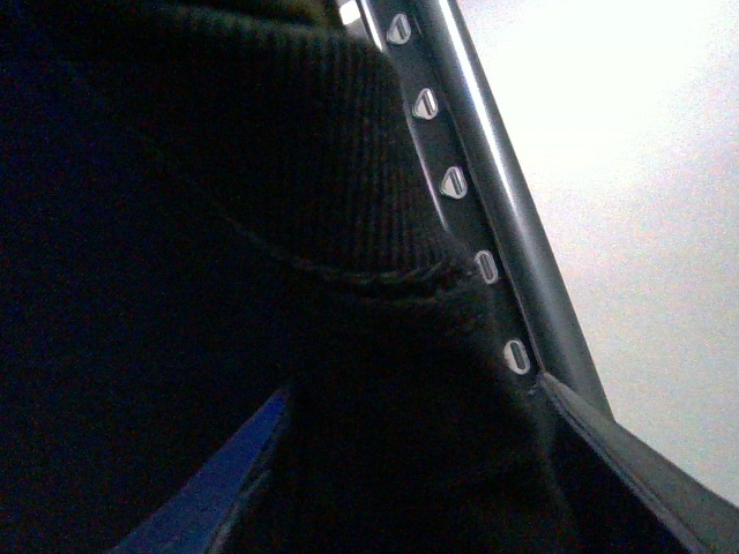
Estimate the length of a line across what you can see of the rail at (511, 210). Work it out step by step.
Real size ≈ 2.3 cm
Opposite edges: (489, 219), (532, 203)
Size in pixels = √((532 - 489)² + (219 - 203)²) = 46 px
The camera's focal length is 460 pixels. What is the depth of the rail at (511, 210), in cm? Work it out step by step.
Depth = focal length × real size / size in pixels = 460 × 2.3 / 46 = 23.0 cm
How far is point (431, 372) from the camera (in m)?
0.070
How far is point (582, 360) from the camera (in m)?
0.228
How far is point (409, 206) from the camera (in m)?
0.067
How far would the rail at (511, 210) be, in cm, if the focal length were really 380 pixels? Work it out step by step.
Depth = focal length × real size / size in pixels = 380 × 2.3 / 46 = 19.0 cm
